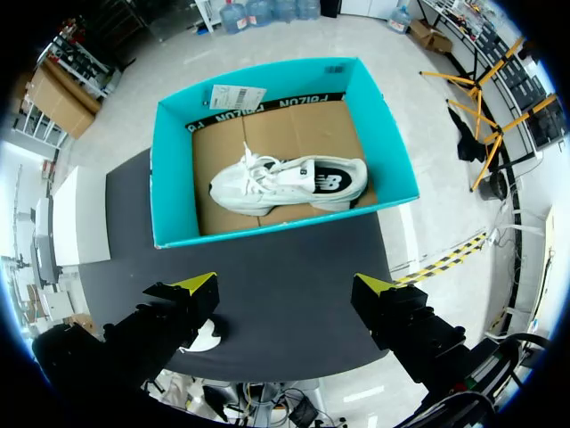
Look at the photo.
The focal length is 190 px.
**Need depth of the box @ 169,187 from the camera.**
Approximately 11.7 in.

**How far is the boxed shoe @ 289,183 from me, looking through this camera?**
Approximately 11.2 in.

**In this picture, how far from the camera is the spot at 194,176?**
Approximately 15.8 in.

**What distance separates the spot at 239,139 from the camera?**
Approximately 15.9 in.

